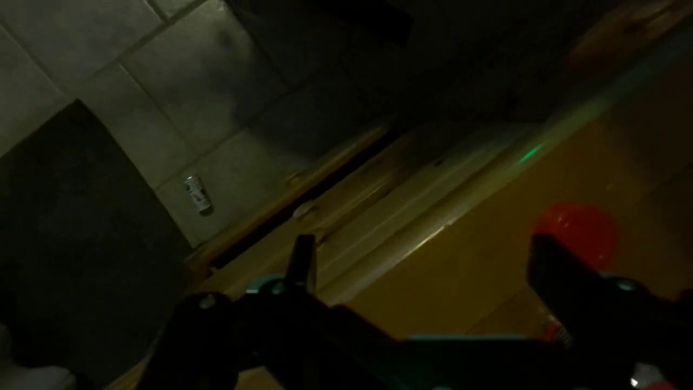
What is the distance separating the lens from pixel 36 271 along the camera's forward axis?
43.06 inches

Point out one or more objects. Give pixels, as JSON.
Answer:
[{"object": "bottle", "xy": [554, 327]}]

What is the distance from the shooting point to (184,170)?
44.01 inches

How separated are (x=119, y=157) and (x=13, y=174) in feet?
0.873

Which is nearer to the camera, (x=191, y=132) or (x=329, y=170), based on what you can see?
(x=329, y=170)

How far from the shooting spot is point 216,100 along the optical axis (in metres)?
1.091

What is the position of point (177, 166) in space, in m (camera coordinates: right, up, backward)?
(-0.480, 0.089, -1.113)

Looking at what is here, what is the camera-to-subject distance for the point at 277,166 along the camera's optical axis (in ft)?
3.801

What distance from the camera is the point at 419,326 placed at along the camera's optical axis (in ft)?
0.961

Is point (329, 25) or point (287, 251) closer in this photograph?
point (287, 251)

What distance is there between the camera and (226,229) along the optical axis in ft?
3.474

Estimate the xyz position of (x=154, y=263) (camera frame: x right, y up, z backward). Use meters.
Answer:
(-0.558, -0.188, -1.139)

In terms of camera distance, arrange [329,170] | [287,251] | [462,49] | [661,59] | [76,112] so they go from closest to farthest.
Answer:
[661,59] → [287,251] → [329,170] → [76,112] → [462,49]

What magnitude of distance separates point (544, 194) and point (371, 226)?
178 mm

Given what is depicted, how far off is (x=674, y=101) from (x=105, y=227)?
1229mm

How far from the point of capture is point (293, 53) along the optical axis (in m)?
1.094

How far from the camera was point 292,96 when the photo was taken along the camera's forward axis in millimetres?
1118

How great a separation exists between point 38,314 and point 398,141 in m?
1.118
